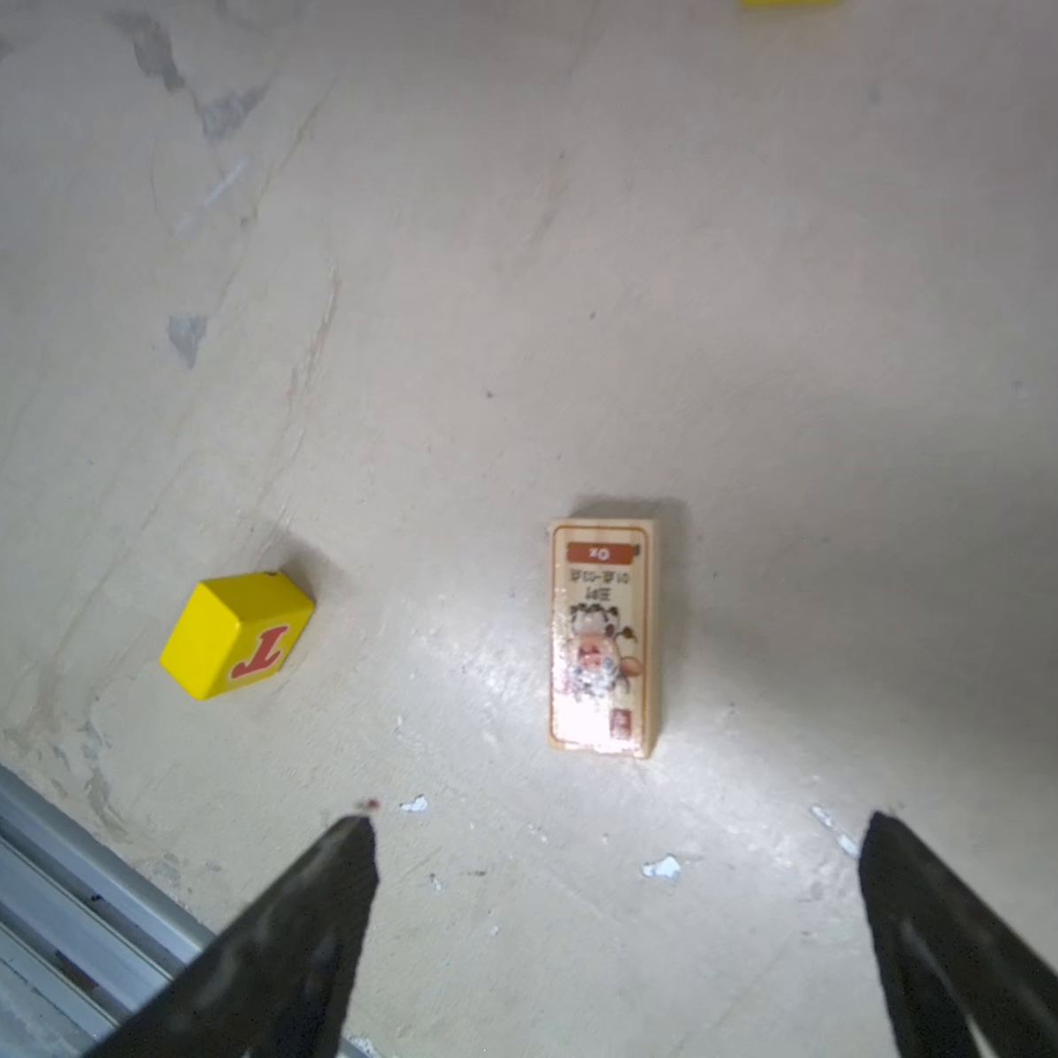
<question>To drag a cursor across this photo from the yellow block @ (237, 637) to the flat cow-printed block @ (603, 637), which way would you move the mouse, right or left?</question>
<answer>Right</answer>
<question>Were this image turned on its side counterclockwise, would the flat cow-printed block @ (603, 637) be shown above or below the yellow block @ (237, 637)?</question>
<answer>Above</answer>
